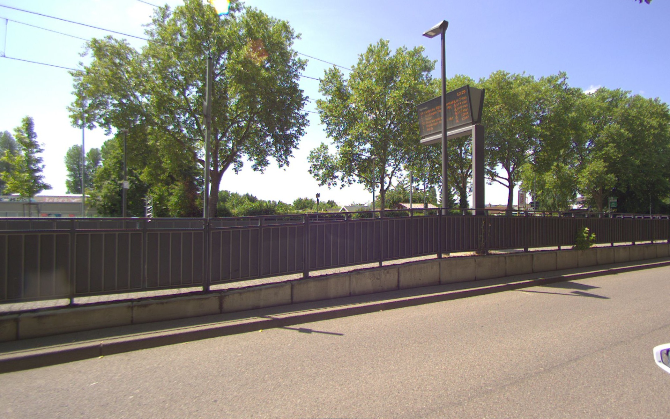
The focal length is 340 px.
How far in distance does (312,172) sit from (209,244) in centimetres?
3040

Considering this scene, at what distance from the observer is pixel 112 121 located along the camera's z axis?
70.8 ft

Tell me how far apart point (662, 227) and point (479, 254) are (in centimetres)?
1032

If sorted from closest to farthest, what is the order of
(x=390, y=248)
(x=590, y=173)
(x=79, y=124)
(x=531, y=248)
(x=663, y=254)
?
(x=390, y=248)
(x=531, y=248)
(x=663, y=254)
(x=79, y=124)
(x=590, y=173)

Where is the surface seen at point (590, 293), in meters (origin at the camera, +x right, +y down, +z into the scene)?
(4.55, 1.40, 6.17)

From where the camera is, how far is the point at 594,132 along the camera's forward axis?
60064 millimetres

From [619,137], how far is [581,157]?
5.59 m

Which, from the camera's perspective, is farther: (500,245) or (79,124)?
(79,124)

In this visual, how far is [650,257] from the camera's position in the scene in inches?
408

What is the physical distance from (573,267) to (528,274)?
1792 millimetres

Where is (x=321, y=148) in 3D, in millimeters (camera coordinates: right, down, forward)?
(-1559, -6047, 34054)

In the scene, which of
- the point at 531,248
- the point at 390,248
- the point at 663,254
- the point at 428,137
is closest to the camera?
the point at 390,248

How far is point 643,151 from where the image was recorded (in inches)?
2136

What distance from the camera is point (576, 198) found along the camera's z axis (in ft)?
225

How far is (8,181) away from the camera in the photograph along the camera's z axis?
25.1 m

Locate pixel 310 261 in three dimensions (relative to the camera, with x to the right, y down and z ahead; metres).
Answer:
(-0.42, 0.72, 5.28)

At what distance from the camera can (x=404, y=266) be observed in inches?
239

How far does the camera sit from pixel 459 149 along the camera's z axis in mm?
42471

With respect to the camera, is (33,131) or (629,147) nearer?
(33,131)

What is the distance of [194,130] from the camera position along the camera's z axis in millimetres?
27960

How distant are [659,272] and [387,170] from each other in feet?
99.0

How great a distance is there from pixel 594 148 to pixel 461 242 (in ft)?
200

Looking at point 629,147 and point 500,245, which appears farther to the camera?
point 629,147
